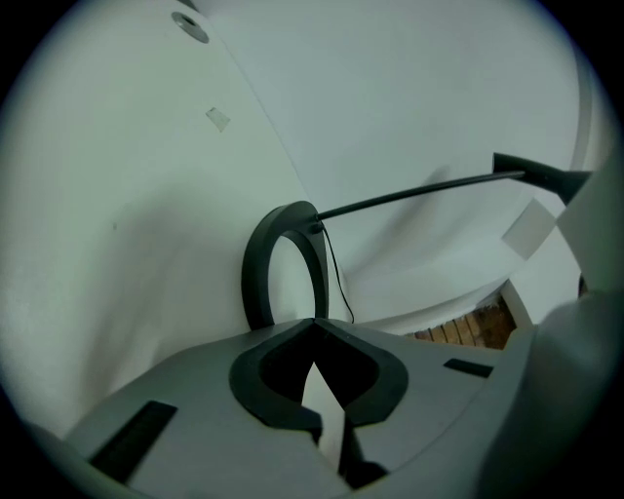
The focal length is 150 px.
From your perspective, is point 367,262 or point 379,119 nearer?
point 379,119

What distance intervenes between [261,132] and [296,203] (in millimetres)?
113

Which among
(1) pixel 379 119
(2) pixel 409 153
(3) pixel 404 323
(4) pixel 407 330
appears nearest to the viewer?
(1) pixel 379 119

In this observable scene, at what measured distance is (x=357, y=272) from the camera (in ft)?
1.470

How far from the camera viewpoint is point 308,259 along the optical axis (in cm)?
17.8

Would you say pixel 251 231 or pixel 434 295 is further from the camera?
pixel 434 295

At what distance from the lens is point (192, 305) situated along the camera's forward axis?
54mm

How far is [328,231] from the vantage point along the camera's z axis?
34.4 centimetres

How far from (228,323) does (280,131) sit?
27.1 cm

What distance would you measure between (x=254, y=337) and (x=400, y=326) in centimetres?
52.3

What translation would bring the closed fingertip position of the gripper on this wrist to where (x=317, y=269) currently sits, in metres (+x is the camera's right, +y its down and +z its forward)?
(0.000, -0.026, 0.073)

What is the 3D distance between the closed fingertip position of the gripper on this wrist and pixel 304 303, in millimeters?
47

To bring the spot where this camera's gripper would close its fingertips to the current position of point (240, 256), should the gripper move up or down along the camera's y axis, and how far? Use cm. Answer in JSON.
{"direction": "up", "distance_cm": 4.8}

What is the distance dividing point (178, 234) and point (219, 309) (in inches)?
1.69

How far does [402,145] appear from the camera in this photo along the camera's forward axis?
0.207 metres

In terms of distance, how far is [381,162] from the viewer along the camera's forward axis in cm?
23.3

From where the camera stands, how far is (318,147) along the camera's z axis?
22.3cm

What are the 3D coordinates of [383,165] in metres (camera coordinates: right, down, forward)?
(0.136, -0.154, 0.236)

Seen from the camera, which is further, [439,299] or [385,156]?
[439,299]

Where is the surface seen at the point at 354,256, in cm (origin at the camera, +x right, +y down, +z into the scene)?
(12.2, 2.5, 40.1)

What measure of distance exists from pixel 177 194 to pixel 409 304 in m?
0.513

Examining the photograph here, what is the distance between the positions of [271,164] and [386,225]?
0.936 feet

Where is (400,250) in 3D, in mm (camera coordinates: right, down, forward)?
(255, 9, 380)

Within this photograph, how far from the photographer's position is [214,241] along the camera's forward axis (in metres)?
0.075

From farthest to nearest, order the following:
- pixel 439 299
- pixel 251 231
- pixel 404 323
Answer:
1. pixel 404 323
2. pixel 439 299
3. pixel 251 231

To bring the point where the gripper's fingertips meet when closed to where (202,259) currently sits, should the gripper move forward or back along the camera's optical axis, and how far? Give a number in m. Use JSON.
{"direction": "back", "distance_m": 0.045}

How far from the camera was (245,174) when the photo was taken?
4.42 inches
